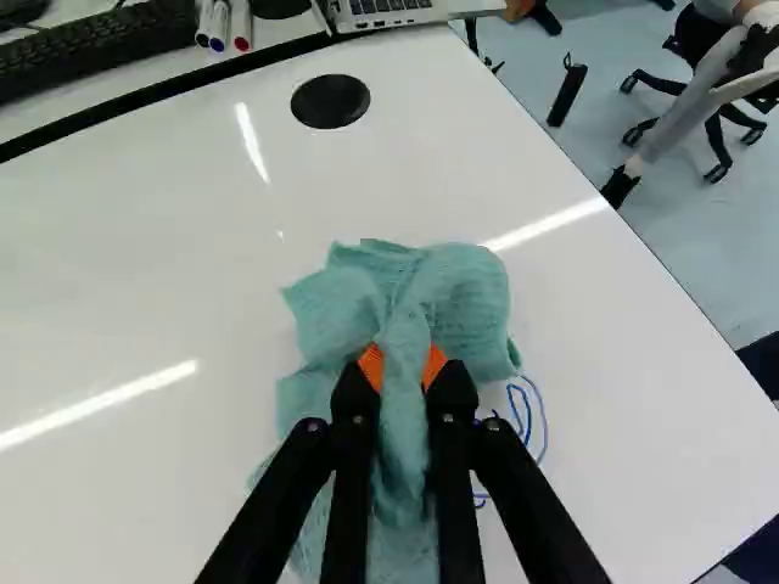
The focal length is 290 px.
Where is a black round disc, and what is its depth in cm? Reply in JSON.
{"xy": [329, 102], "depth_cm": 32.7}
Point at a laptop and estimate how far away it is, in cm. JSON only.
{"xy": [347, 17], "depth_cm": 35.6}
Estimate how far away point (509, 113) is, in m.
0.32
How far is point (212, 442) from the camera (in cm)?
20.3
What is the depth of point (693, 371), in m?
0.22
